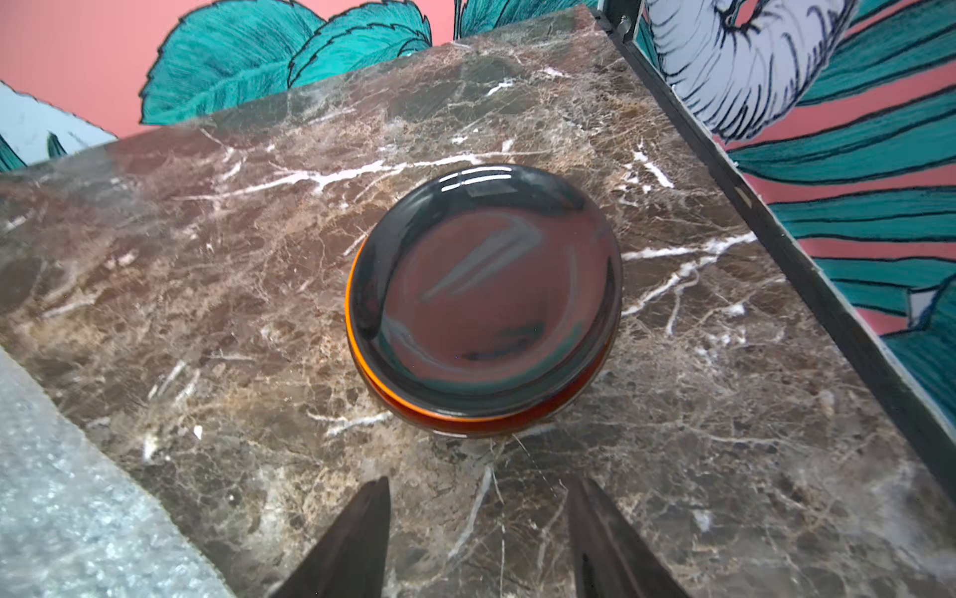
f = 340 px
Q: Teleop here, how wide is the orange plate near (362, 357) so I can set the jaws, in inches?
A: ~5.7 in
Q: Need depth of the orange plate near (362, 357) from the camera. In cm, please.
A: ~17.4 cm
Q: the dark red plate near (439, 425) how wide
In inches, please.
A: ~5.7 in
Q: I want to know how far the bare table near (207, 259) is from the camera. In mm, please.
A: ~262 mm
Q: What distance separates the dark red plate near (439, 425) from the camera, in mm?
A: ~159 mm
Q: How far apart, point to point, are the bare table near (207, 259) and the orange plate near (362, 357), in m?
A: ~0.184 m
